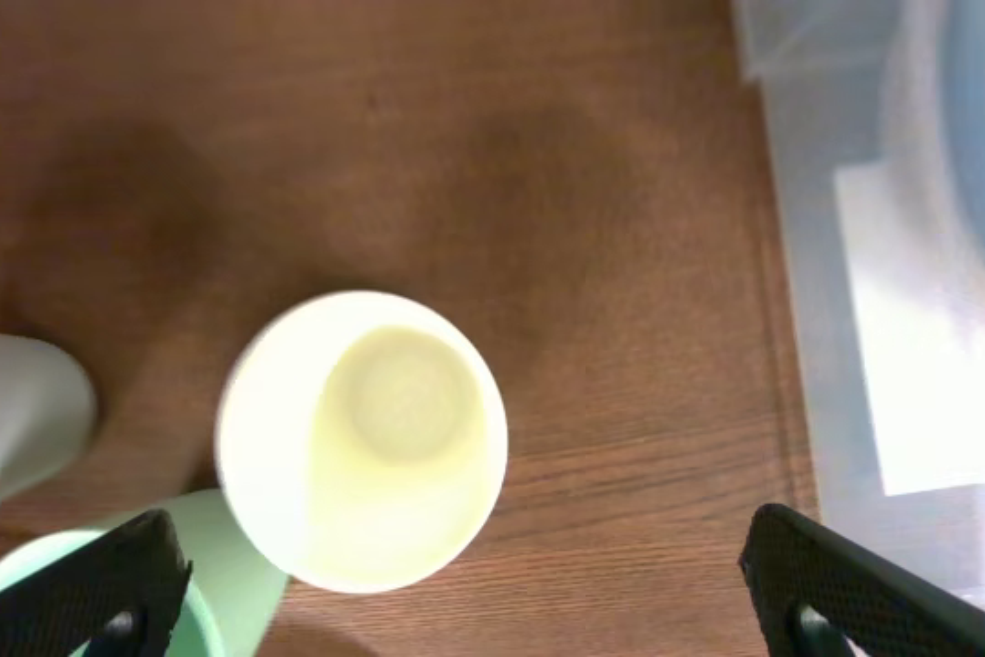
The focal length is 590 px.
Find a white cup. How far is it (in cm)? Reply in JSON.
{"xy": [365, 440], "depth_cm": 23.9}
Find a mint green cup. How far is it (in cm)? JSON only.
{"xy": [236, 586], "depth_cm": 18.0}
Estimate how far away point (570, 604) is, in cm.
23.6
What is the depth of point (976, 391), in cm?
22.3
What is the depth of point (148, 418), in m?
0.248
